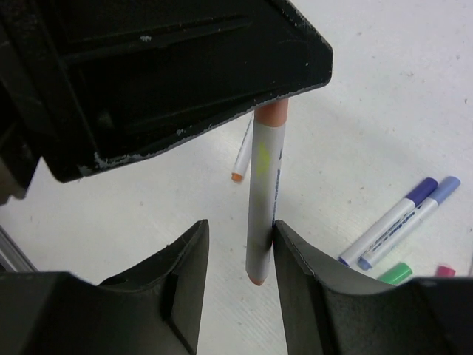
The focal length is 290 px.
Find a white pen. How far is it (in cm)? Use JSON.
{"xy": [448, 185], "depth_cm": 27.2}
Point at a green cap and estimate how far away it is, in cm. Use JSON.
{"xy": [401, 271], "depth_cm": 26.4}
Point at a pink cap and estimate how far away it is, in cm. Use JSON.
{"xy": [444, 271], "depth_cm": 25.9}
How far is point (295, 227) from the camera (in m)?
0.299
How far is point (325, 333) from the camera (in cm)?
5.9
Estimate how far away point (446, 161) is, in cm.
28.3
